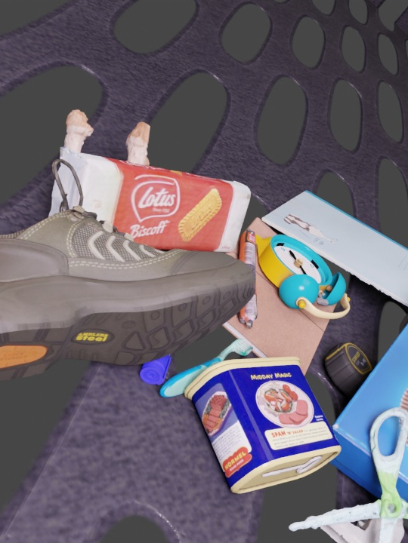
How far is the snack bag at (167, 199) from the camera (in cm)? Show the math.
Opposite edges: (59, 157), (251, 195)
Physical size: about 18.5 cm
Size in pixels = sqrt((251 - 59)^2 + (195 - 157)^2) = 196 px
Focal length: about 690 px
Distance = focal length * physical size / size in pixels = 690 * 18.5 / 196 = 65.1 cm
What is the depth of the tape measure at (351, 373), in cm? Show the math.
Opposite edges: (330, 350), (362, 383)
Physical size: about 4.9 cm
Size in pixels = sqrt((362 - 330)^2 + (383 - 350)^2) = 46 px
Distance = focal length * physical size / size in pixels = 690 * 4.9 / 46 = 73.5 cm
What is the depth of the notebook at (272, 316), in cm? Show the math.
Opposite edges: (264, 221), (235, 336)
Physical size: about 13.2 cm
Size in pixels = sqrt((264 - 235)^2 + (336 - 221)^2) = 119 px
Distance = focal length * physical size / size in pixels = 690 * 13.2 / 119 = 76.5 cm
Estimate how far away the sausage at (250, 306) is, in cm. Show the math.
Opposite edges: (247, 229), (247, 328)
Physical size: about 10.4 cm
Size in pixels = 328 - 229 = 99 px
Distance = focal length * physical size / size in pixels = 690 * 10.4 / 99 = 72.5 cm
